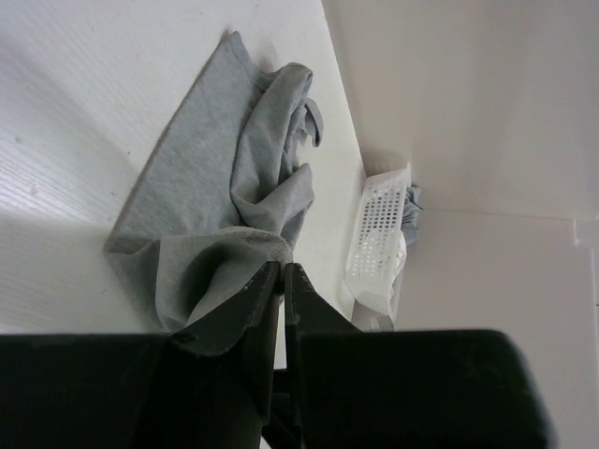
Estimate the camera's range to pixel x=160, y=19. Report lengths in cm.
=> 25.2 centimeters
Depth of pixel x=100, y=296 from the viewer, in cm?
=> 22.9 centimeters
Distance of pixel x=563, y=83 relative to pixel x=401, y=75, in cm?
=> 25.5 centimeters
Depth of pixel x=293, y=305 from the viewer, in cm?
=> 9.6 centimeters
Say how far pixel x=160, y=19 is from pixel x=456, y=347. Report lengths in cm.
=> 29.0 centimeters
